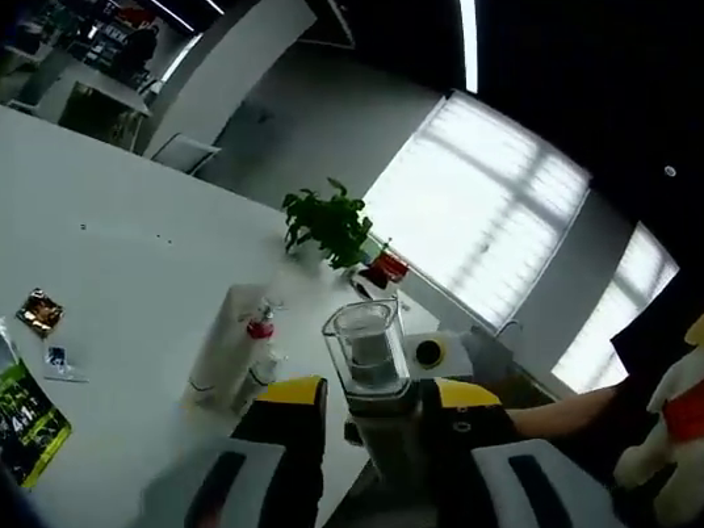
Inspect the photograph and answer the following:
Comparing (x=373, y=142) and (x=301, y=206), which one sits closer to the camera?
(x=301, y=206)

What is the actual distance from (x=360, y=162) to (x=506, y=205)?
1475 millimetres

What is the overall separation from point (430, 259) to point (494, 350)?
3.514 ft

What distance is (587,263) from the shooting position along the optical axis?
1.85m

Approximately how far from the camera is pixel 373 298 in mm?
1276

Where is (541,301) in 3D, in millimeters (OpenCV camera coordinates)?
(1647, 345, 1999)

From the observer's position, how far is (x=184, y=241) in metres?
0.60

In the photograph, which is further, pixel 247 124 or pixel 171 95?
pixel 247 124

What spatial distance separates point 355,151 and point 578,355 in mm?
2990

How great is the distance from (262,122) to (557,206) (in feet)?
11.31

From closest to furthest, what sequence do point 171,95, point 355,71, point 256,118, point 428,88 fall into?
1. point 171,95
2. point 428,88
3. point 355,71
4. point 256,118

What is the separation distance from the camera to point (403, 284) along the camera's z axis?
2.44m

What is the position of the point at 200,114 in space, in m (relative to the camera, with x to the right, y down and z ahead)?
(-1.596, -1.486, 2.228)

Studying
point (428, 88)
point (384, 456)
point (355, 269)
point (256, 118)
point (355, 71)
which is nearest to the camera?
point (384, 456)

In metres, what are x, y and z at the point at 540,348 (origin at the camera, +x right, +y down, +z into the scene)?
(1.650, 0.778, 1.965)

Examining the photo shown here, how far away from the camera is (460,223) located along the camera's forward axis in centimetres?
234.9

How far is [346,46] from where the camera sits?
271.0cm

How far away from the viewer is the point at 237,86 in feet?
7.55

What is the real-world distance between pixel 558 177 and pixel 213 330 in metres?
2.88

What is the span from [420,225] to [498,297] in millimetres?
973

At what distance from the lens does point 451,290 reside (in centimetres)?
235.1

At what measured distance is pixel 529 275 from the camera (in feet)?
6.89

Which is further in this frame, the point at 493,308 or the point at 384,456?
the point at 493,308
